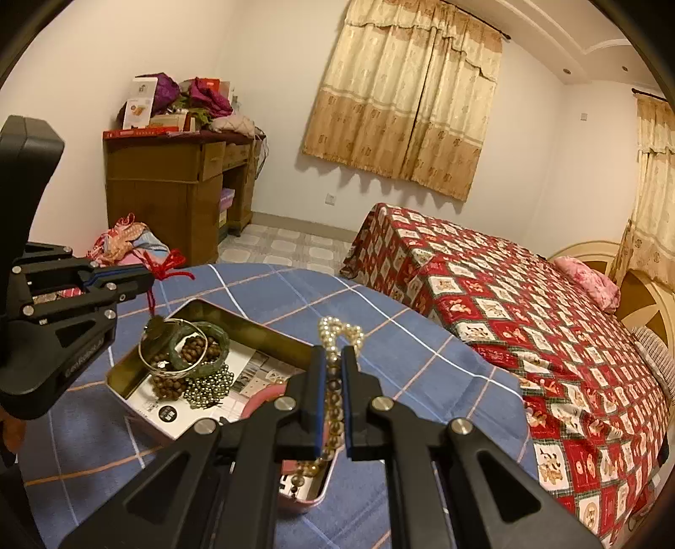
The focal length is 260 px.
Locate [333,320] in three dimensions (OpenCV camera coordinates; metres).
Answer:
(0.002, 0.019, 0.149)

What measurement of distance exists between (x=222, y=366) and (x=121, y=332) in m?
0.141

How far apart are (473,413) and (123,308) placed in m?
0.460

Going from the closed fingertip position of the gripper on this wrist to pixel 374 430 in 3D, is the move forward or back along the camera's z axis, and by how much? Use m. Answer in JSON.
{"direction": "back", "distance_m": 0.059}

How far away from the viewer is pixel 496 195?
2032 mm

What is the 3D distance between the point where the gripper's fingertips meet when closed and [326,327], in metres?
0.021

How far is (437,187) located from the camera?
1.993 metres

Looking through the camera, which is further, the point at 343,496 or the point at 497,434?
the point at 497,434

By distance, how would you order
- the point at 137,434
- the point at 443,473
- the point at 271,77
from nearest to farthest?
the point at 443,473
the point at 137,434
the point at 271,77

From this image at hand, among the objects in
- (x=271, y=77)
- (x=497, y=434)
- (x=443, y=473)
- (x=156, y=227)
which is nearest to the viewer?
(x=443, y=473)

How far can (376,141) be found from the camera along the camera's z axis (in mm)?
1807

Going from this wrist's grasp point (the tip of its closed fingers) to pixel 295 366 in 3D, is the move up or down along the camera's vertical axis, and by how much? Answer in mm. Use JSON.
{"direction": "down", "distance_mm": 50}

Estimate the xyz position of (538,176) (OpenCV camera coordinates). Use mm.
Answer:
(2198, -1172, 1859)

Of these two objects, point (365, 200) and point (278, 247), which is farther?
point (365, 200)

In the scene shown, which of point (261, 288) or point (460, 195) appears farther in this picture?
point (460, 195)

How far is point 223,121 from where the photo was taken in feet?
3.789

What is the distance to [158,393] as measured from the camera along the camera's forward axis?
7.68 inches

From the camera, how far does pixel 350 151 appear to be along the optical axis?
1.865 metres

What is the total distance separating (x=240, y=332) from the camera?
0.271 meters

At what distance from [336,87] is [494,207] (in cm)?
183.8

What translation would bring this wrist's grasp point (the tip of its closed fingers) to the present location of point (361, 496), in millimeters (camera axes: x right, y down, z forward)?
(26, 141, 36)

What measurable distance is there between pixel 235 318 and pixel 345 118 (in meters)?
2.001

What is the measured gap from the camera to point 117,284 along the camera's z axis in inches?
4.92

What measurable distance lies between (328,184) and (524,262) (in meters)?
1.619

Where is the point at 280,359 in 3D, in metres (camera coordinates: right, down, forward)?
(-0.054, 0.079, 0.277)

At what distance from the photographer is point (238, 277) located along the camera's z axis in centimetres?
38.4

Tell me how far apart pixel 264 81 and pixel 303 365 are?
2232 millimetres
